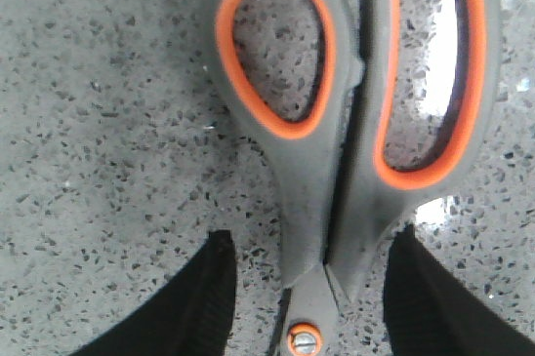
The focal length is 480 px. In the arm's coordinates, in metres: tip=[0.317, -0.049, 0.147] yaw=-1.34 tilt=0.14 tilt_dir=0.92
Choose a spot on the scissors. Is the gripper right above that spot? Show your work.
Scissors: pixel (342, 202)
Spot straight below the gripper: (316, 230)
Error right in the image ≈ 0.006 m
Error up in the image ≈ 0.008 m
Image right, in the arm's axes = (cos(yaw), sin(yaw)) = (cos(-1.34), sin(-1.34)) = (0.229, -0.973)
Image up, in the arm's axes = (-sin(yaw), cos(yaw)) = (0.973, 0.229)
Move = error right · image right + error up · image up = 0.006 · (0.229, -0.973) + 0.008 · (0.973, 0.229) = (0.009, -0.004) m
Goal = tip + move = (0.317, -0.049) + (0.009, -0.004) = (0.326, -0.053) m
Length of the move = √(0.009² + (-0.004)²) = 0.010 m
Lined up (within 0.02 m)? 0.010 < 0.02, so yes
